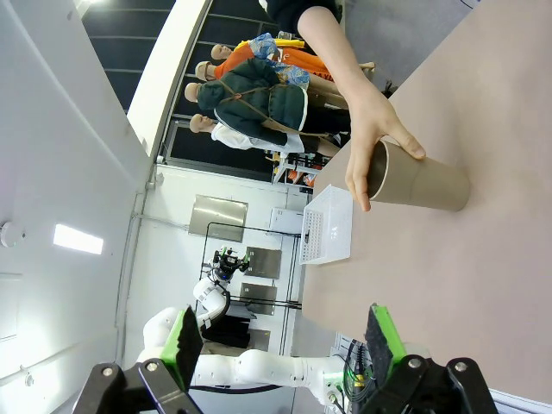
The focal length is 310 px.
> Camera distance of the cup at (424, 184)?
~0.39 metres
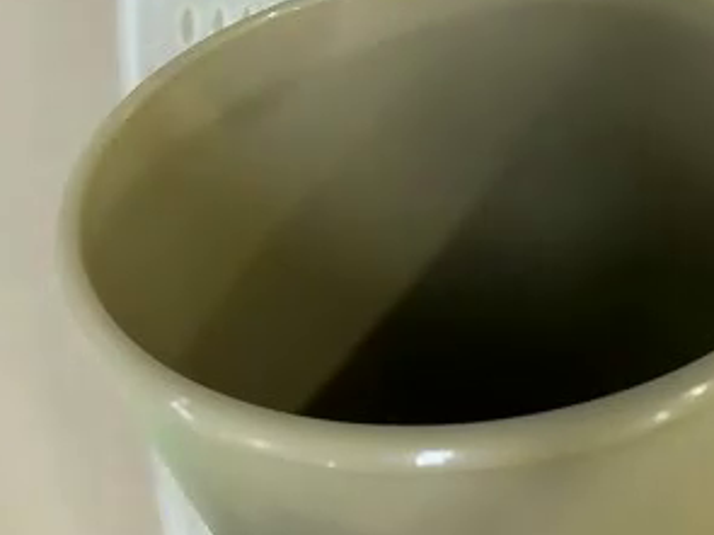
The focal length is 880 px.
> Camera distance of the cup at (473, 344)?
~0.14 metres
